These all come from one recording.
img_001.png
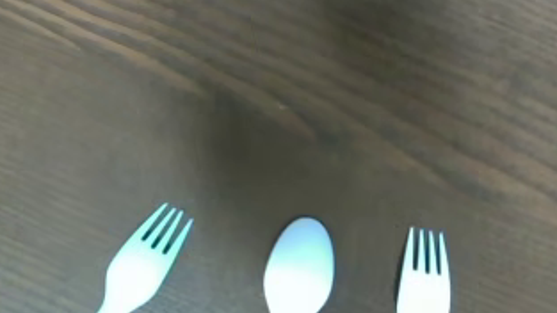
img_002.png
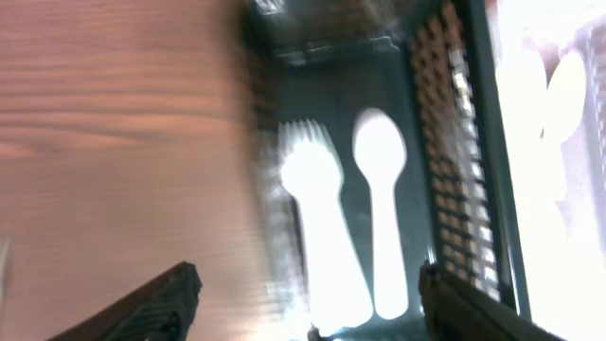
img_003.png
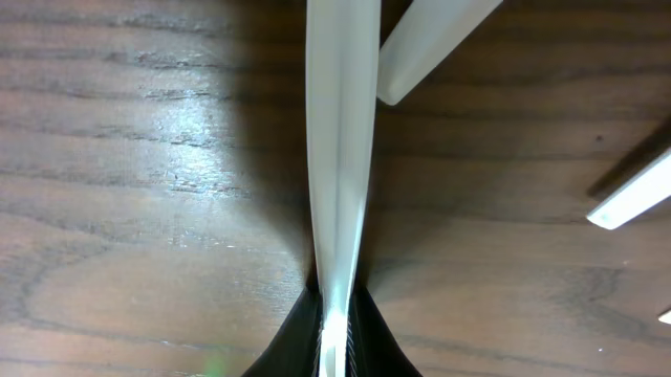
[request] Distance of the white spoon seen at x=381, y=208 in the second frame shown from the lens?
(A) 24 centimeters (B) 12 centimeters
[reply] A
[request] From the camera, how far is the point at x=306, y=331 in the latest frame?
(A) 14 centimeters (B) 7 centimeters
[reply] B
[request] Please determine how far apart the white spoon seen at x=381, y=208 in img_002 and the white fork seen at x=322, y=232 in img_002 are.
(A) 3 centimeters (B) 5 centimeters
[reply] B
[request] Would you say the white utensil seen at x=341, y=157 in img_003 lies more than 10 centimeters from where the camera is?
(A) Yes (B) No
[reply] B
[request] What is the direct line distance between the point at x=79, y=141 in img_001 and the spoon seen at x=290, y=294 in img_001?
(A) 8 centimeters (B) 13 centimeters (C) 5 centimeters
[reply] B
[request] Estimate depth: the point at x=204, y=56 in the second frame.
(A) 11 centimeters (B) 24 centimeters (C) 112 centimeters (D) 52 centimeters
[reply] B
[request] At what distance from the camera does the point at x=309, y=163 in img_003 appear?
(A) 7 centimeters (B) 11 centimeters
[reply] A
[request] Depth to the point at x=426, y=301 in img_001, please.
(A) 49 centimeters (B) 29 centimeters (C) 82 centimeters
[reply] B
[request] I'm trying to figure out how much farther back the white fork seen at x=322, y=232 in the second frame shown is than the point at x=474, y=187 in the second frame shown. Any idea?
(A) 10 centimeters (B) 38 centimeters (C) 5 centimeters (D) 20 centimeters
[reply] C
